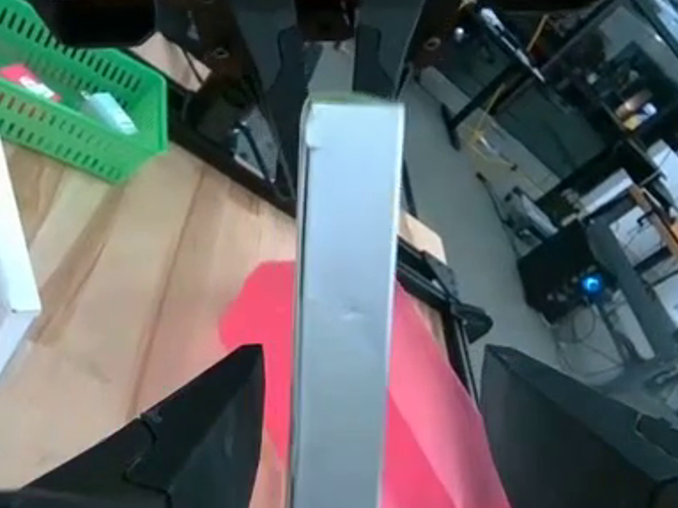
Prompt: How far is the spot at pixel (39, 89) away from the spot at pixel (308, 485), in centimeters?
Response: 44.0 centimeters

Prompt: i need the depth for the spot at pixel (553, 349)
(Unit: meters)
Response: 3.240 meters

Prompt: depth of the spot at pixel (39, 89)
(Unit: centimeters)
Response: 43.0 centimeters

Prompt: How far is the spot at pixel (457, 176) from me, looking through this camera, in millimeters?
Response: 4007 millimeters

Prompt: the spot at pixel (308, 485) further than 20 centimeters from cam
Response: No

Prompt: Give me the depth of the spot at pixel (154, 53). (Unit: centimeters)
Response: 64.5 centimeters

